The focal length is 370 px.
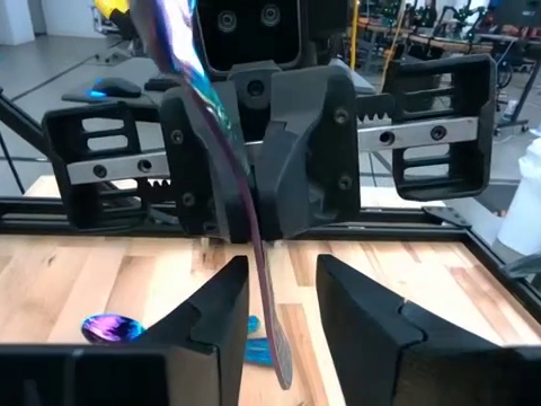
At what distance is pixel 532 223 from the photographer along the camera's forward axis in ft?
6.669

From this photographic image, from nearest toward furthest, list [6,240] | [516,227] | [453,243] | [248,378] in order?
[248,378] → [6,240] → [453,243] → [516,227]

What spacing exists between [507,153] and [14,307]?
13.239 ft

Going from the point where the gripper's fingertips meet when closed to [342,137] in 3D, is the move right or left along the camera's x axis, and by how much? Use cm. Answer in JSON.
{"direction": "right", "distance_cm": 2.1}

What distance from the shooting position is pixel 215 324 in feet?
0.209

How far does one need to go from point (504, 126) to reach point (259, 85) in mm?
4619

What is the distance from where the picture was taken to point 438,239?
23.49 inches

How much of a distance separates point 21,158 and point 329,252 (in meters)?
2.520

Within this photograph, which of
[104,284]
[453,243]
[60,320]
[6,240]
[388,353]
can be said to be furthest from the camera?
[453,243]

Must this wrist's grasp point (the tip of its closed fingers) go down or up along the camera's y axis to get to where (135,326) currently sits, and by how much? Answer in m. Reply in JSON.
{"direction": "down", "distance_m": 0.105}

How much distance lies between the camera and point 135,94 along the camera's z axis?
890 mm

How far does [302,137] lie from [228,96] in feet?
0.127

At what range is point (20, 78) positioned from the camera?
377.7 cm

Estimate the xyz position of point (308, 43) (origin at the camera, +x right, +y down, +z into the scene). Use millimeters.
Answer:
(16, -70, 162)

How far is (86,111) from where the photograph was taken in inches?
6.23

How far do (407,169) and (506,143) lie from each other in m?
4.246

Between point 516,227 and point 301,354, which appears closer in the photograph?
point 301,354

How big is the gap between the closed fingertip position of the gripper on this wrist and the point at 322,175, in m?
0.044

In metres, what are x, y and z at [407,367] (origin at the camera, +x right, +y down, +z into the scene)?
(0.022, 0.026, 0.059)

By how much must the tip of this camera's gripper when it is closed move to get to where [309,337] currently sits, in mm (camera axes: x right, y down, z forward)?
(37, 129, 293)

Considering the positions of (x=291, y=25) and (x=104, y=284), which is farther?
(x=104, y=284)

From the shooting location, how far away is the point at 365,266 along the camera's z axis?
0.523m

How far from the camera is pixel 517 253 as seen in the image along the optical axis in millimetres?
2144

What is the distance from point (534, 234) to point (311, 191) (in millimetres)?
2390

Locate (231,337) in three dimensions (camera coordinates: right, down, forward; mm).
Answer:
(-7, 24, 66)

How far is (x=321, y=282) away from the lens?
10.0 centimetres
